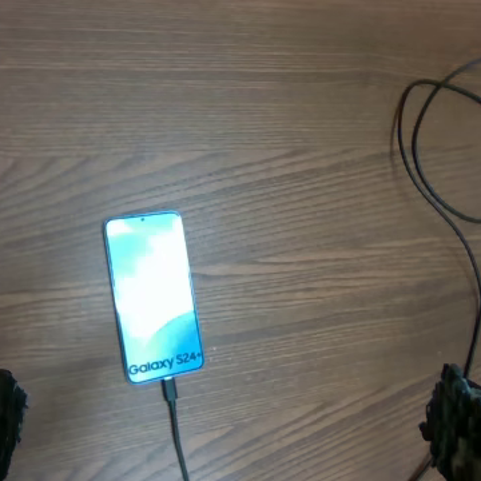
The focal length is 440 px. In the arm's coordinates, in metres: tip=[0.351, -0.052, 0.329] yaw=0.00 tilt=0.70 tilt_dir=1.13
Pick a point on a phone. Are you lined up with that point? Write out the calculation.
Phone: at (146, 245)
Where the gripper would land if lowered straight down: (110, 330)
Offset right in the image ≈ 0.029 m
Offset up in the image ≈ 0.082 m
Image right, in the arm's axes = (cos(yaw), sin(yaw)) = (cos(0.00), sin(0.00)) = (1.000, 0.000)
Image up, in the arm's axes = (-sin(yaw), cos(yaw)) = (0.000, 1.000)
Move = offset right × image right + offset up × image up = 0.029 × (1.000, 0.000) + 0.082 × (0.000, 1.000) = (0.029, 0.082) m
Target = tip + move = (0.351, -0.052) + (0.029, 0.082) = (0.380, 0.030) m
Distance to move = √(0.029² + 0.082²) = 0.087 m
Lined up (within 0.02 m)? 0.087 ≥ 0.02, so no
